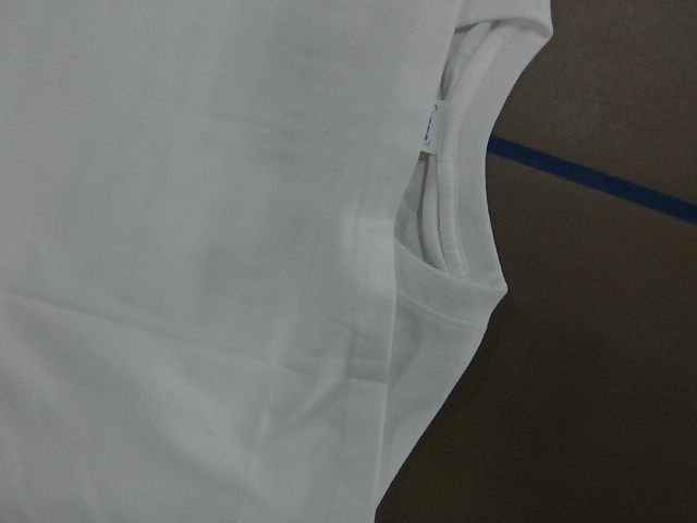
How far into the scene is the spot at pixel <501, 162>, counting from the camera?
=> 27.5 cm.
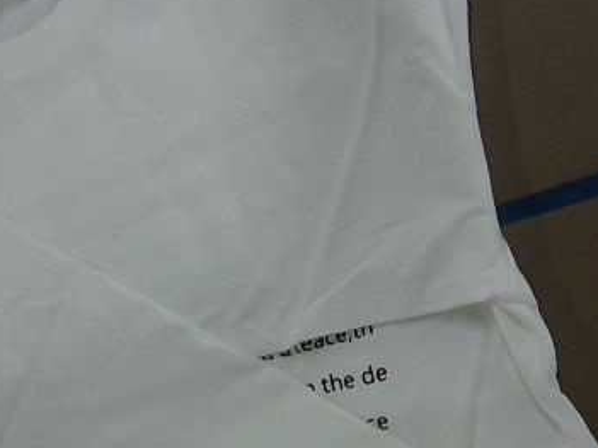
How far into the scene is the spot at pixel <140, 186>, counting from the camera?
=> 44.3 cm.
